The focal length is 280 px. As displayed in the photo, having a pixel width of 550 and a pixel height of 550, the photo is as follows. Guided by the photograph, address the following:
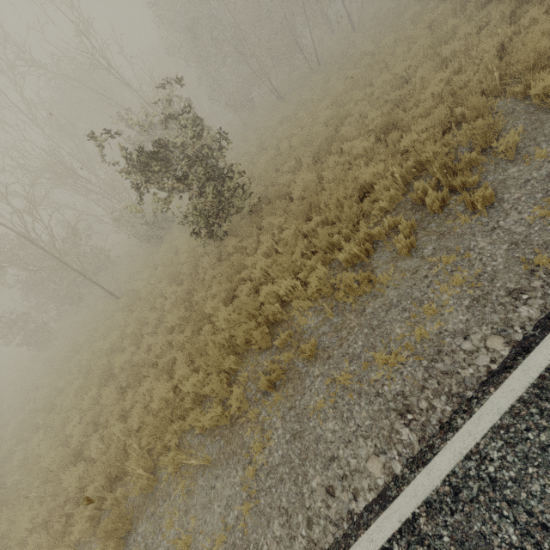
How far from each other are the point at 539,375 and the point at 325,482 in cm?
263

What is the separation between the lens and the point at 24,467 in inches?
346

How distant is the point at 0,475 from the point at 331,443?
1233 cm

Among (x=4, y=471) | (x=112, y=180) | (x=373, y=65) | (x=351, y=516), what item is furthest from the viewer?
(x=112, y=180)

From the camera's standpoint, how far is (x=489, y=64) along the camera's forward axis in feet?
19.5

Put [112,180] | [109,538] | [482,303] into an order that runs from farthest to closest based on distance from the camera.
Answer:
[112,180] → [109,538] → [482,303]

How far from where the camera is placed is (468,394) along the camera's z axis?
3.04 meters

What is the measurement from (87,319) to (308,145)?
49.3 ft

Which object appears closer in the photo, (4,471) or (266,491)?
(266,491)

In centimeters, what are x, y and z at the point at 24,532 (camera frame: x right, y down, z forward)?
(-567, 582, 622)

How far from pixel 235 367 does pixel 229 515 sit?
222 centimetres

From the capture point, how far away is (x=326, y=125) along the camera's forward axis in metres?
11.9

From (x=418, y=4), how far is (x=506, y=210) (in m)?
16.0

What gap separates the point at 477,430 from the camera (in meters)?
2.73

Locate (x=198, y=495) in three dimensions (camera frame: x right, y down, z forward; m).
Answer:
(-1.25, 3.57, 4.46)

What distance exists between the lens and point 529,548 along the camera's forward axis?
2098 mm

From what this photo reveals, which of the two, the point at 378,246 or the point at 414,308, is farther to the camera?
the point at 378,246

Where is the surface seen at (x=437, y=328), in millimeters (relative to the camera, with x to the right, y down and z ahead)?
(2205, 727, 3723)

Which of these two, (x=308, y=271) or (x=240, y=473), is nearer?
(x=240, y=473)

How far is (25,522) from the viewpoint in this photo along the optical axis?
251 inches

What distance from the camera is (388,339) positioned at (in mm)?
4070

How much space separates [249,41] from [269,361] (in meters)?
21.0

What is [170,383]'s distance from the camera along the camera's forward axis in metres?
6.45
